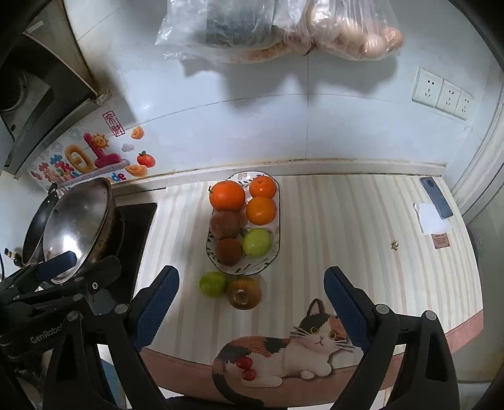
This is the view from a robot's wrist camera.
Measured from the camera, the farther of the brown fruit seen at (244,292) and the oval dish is the oval dish.
